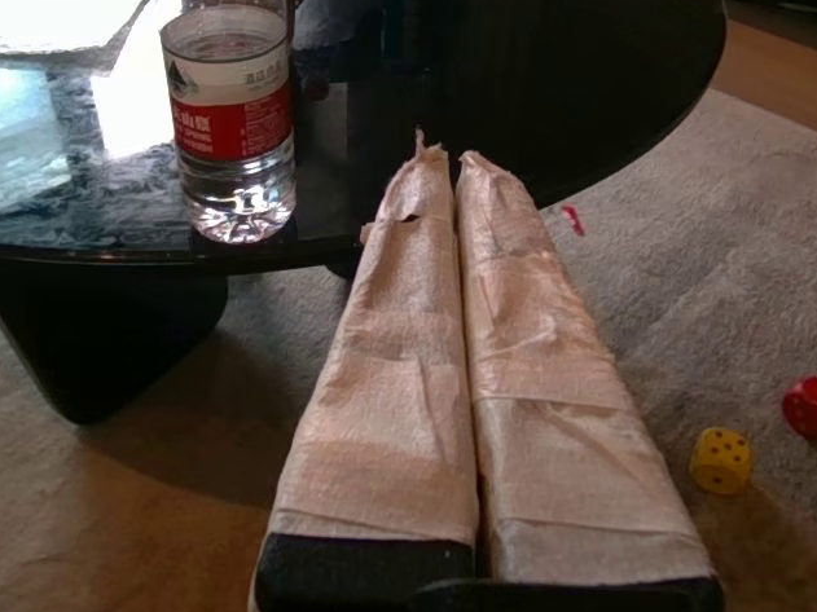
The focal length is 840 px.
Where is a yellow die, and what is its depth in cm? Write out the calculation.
Position in the image: (724, 449)
Edges: (713, 492), (732, 430)
Size in pixels = √((732 - 713)² + (492 - 430)²) = 65 px
Physical size ≈ 6.7 cm
Depth = focal length × physical size / size in pixels = 840 × 6.7 / 65 = 86.6 cm
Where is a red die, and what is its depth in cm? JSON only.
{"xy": [816, 401], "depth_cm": 92.3}
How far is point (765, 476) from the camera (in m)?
0.908
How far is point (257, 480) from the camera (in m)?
0.893
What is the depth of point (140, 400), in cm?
97.1
